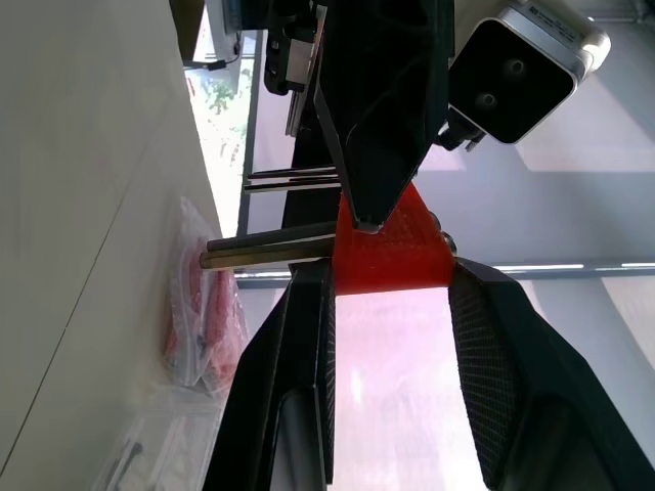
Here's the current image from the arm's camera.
<question>Camera-to-point (603, 398) range (mm)? Roughly is fine.</question>
<answer>60 mm.</answer>
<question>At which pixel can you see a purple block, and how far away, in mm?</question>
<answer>I don't see the purple block anywhere in the frame.</answer>
